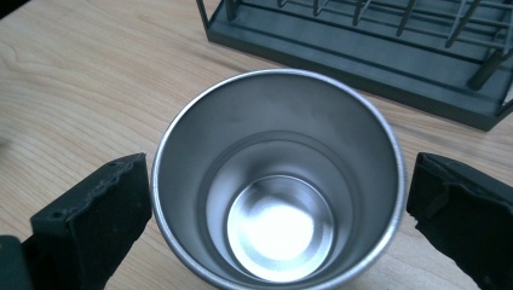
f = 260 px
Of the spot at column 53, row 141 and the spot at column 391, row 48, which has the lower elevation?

The spot at column 53, row 141.

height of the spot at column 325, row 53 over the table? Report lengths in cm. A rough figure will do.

2 centimetres.

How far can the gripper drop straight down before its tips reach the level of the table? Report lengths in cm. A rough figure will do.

6 centimetres.

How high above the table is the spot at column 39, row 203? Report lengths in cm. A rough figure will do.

0 centimetres.

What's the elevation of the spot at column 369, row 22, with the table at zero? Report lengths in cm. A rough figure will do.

3 centimetres.

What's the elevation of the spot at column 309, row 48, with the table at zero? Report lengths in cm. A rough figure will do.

2 centimetres.

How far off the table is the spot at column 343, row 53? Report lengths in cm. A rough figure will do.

2 centimetres.

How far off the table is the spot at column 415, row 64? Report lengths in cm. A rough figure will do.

2 centimetres.

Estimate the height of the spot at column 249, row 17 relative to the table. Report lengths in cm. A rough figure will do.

2 centimetres.

